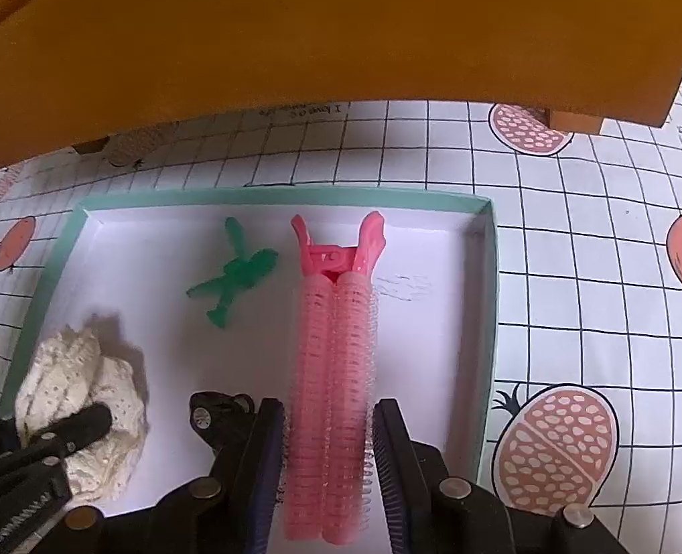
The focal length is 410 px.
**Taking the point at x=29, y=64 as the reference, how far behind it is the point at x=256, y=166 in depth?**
19.0 cm

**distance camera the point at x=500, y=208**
23.0 cm

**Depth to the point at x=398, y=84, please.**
10.1 cm

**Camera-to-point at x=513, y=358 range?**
19.0 cm

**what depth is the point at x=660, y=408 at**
15.8 cm

